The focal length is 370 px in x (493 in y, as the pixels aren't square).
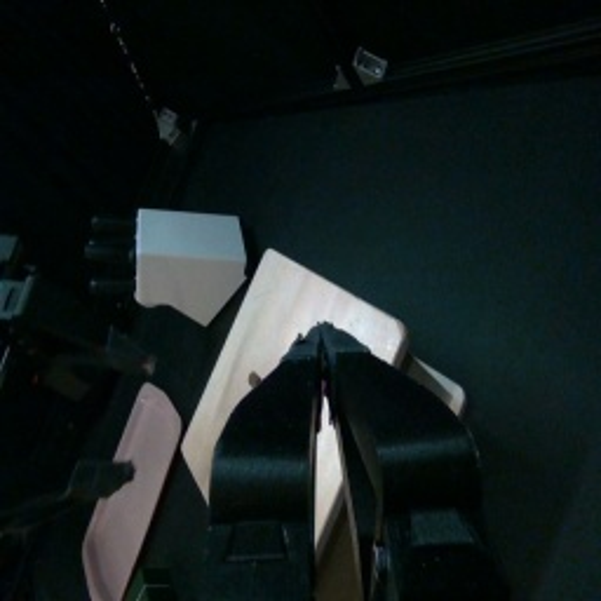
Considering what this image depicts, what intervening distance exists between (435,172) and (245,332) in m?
0.209

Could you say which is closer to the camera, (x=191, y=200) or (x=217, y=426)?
(x=217, y=426)

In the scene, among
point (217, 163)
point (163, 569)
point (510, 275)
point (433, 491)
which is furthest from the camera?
point (217, 163)

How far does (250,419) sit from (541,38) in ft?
1.198

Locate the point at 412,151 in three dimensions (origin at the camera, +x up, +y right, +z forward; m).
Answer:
(0.113, 0.112, 0.375)

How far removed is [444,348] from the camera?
0.940ft

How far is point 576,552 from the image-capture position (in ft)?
0.659

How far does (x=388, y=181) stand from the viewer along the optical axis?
383 millimetres

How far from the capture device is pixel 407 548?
0.221 feet

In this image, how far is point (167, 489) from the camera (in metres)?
0.464

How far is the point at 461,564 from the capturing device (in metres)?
0.065

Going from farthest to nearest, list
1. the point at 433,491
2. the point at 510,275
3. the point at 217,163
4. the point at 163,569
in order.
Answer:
the point at 217,163 → the point at 163,569 → the point at 510,275 → the point at 433,491

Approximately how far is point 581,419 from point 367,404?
203 millimetres

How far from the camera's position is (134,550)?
0.459 meters

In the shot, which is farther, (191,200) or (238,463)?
(191,200)

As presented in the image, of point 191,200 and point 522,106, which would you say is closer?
point 522,106

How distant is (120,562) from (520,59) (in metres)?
0.613

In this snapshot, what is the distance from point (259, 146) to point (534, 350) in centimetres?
46.7

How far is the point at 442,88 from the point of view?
382 mm

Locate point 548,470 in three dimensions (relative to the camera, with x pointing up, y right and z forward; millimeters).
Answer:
(-78, 148, 220)

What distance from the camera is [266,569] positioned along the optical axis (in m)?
0.066

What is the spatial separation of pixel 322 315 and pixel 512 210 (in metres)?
0.164

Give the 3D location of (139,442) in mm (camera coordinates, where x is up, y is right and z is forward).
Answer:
(-158, -238, 537)
